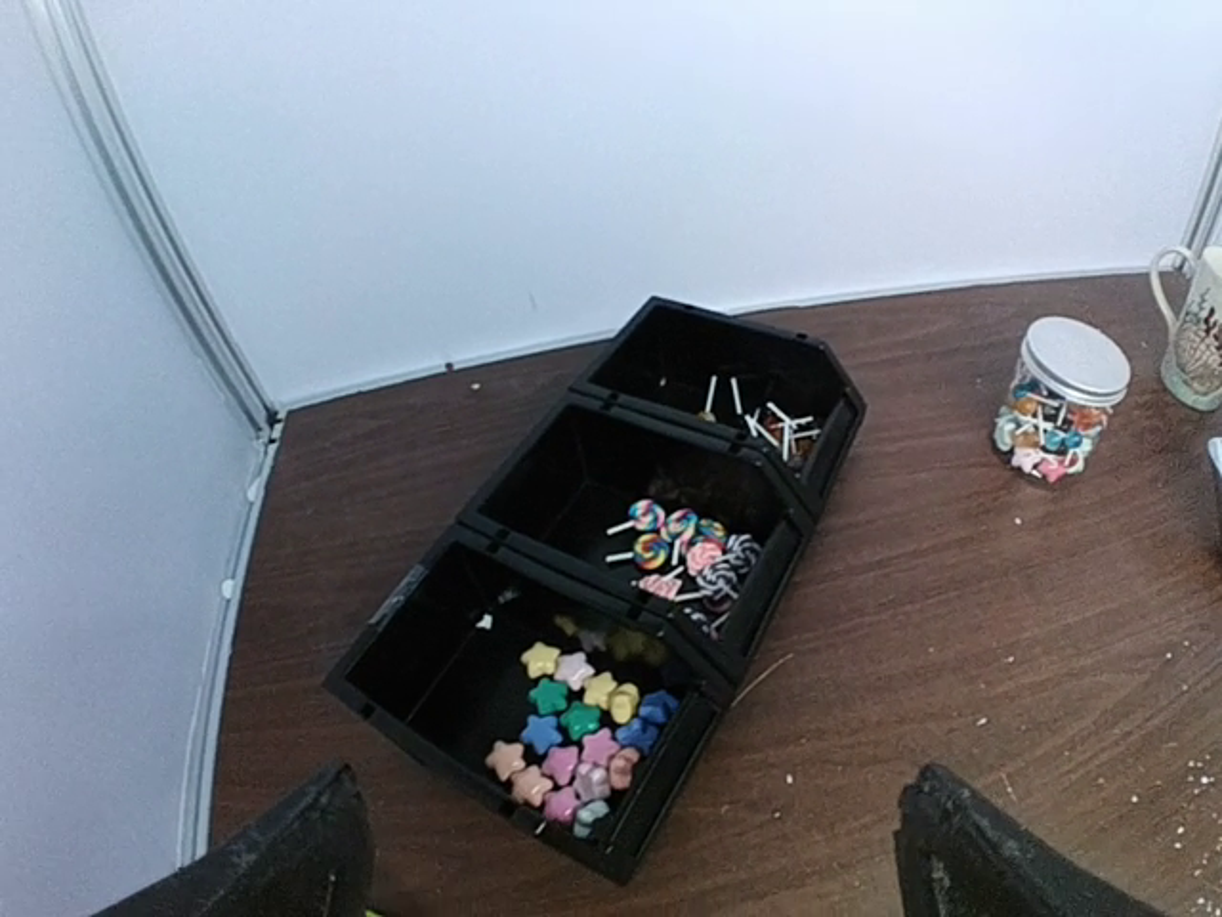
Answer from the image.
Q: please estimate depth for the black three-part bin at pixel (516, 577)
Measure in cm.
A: approx. 34.6cm
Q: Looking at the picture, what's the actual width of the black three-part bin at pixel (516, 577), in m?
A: approx. 0.182m
